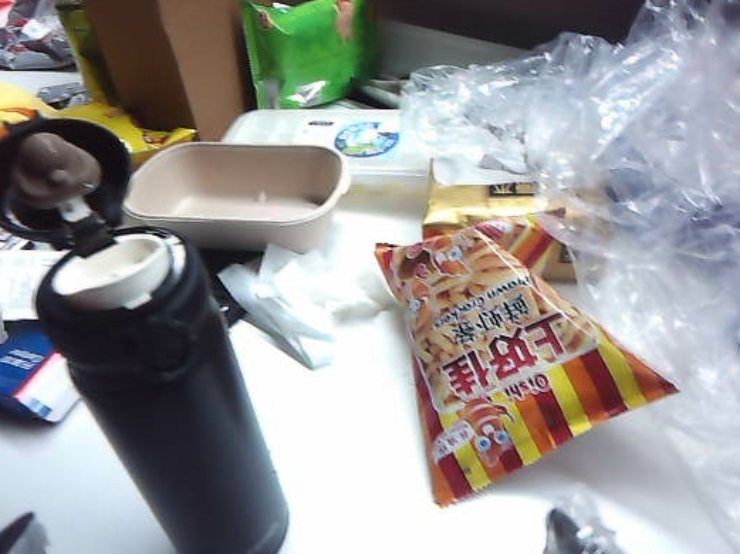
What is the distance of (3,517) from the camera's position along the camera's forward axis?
39.6cm

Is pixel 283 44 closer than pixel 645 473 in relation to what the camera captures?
No

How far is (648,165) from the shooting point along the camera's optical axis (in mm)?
356

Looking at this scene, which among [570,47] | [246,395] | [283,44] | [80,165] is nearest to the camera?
[80,165]

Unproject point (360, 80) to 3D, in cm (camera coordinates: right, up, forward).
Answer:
(-1.2, 22.9, 74.7)

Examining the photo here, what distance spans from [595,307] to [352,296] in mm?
182

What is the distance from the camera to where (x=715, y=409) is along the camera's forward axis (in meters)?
0.401

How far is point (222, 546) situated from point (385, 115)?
0.442 meters

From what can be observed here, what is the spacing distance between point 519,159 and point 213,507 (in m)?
0.349

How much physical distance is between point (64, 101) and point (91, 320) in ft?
2.157

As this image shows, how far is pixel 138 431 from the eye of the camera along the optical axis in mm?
248

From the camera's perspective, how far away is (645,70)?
38.1 centimetres

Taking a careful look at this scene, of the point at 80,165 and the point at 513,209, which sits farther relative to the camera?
the point at 513,209

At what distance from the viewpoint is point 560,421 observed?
1.214ft

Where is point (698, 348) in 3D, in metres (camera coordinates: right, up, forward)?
(0.171, -0.037, 0.343)

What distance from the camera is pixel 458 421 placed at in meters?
0.382

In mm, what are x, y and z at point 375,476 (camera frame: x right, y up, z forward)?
(3, -121, 395)

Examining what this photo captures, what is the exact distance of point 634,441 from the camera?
1.307ft

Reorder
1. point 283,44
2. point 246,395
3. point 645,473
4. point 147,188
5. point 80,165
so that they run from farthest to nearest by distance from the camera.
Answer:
point 283,44, point 147,188, point 645,473, point 246,395, point 80,165

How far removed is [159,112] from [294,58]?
0.150 meters

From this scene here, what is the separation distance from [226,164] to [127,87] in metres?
0.142

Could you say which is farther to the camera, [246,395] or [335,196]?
[335,196]

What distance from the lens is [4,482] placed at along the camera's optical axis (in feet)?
1.356
